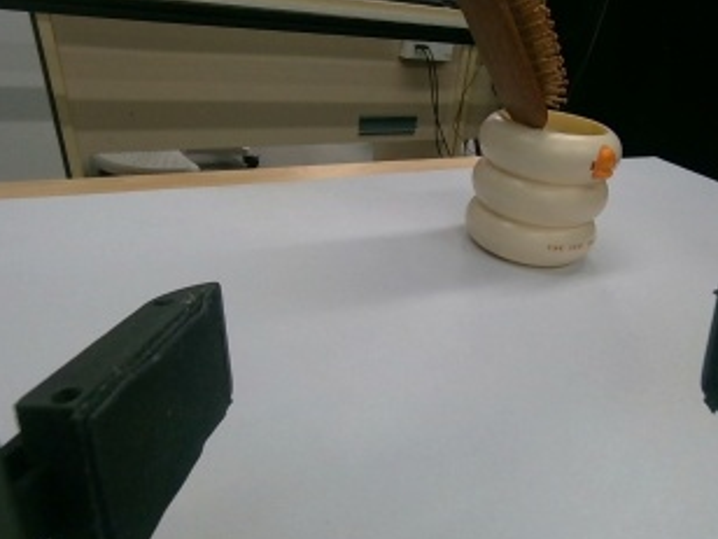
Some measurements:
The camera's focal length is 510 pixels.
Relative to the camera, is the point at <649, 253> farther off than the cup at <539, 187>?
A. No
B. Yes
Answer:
B. Yes
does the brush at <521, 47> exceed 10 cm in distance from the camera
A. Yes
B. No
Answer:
A. Yes
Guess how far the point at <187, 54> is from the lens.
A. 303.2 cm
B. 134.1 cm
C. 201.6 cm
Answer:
B. 134.1 cm
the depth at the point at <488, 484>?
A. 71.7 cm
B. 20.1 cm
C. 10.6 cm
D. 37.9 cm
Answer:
B. 20.1 cm
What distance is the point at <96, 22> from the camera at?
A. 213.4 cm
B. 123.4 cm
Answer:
B. 123.4 cm
